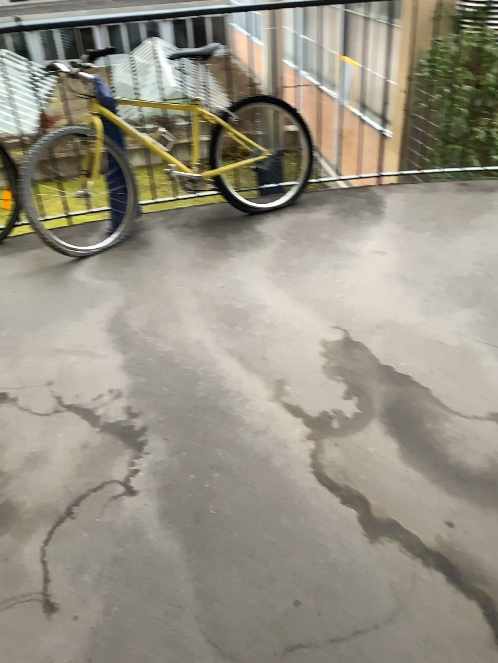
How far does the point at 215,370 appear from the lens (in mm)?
2082

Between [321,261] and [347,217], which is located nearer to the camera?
[321,261]

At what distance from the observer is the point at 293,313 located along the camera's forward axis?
2365mm

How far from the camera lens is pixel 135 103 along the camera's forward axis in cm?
285

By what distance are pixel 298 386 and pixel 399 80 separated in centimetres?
208

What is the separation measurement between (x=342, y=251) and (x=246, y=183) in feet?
2.45

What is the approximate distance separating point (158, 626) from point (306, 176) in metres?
2.61

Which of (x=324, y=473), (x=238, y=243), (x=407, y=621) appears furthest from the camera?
(x=238, y=243)

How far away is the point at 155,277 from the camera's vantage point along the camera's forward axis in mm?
2684

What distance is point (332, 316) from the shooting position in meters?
2.33

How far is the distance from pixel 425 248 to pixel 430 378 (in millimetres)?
1000

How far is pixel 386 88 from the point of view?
3.13 metres

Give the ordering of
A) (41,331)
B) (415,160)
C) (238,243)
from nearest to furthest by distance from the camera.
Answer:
1. (41,331)
2. (238,243)
3. (415,160)

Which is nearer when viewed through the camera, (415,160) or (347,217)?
(347,217)

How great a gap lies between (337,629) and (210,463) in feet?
1.98

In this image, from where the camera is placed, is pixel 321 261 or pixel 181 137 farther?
pixel 181 137

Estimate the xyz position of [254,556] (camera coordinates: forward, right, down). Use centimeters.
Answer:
(145, 2, 61)

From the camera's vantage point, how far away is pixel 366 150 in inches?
129

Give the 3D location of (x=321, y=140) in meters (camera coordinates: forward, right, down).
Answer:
(3.21, 0.43, -1.08)

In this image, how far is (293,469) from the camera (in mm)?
1682

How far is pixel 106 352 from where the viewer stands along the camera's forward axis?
221 centimetres

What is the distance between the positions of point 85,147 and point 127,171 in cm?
28

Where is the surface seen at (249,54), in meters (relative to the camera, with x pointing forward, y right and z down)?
(2.98, 0.01, -1.47)
